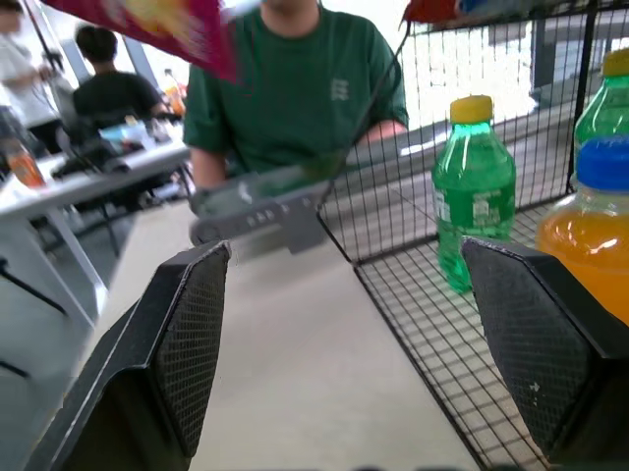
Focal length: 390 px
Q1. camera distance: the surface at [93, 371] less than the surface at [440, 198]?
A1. Yes

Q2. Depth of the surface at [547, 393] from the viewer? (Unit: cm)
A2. 6.9 centimeters

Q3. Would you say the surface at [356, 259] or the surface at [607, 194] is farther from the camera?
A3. The surface at [356, 259]

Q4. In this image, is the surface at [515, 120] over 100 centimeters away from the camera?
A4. No

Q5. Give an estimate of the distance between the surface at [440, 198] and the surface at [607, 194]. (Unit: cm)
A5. 12.8 centimeters

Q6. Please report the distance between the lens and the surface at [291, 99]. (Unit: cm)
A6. 85.6 centimeters

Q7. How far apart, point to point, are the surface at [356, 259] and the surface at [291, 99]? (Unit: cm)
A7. 56.7 centimeters

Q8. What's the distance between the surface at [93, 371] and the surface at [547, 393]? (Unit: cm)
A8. 7.6 centimeters

